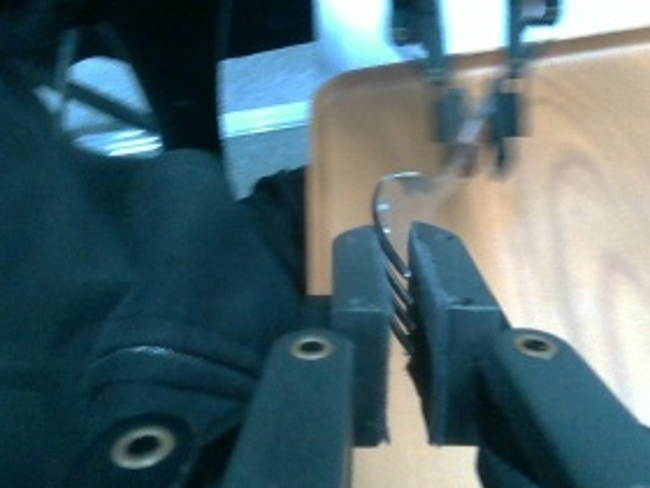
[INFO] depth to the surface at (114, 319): 23 cm.
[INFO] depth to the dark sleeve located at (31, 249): 23 cm.
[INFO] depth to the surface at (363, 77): 34 cm.
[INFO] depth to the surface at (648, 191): 25 cm.
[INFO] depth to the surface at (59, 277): 23 cm.
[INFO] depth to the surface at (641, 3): 35 cm.
